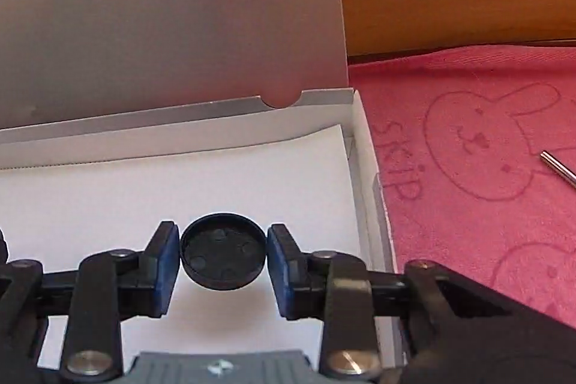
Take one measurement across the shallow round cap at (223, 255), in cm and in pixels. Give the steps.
Physical size ≈ 2.4 cm
Opposite edges: (223, 213), (223, 290)
Apparent size = 290 − 213 = 77 px
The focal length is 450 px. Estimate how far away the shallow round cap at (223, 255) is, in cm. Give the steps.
Distance from the camera = focal length × physical size ÷ apparent size = 450 × 2.4 ÷ 77 = 14.0 cm
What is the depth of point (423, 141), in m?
0.222
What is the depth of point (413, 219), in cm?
19.3
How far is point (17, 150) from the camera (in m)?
0.254
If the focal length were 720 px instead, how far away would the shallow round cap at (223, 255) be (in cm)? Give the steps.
Distance from the camera = focal length × physical size ÷ apparent size = 720 × 2.4 ÷ 77 = 22.4 cm
